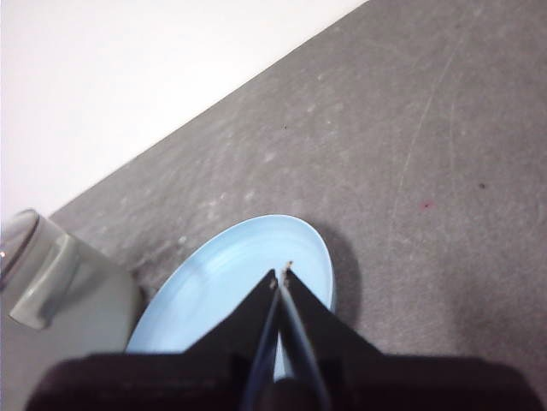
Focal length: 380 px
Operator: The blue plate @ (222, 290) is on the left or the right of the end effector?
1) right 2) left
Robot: 2) left
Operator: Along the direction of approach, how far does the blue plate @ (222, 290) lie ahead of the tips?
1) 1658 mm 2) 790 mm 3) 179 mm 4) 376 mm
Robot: 3) 179 mm
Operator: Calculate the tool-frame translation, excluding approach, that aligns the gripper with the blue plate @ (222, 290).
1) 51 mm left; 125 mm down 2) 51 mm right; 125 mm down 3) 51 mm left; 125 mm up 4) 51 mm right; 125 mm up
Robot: 1) 51 mm left; 125 mm down
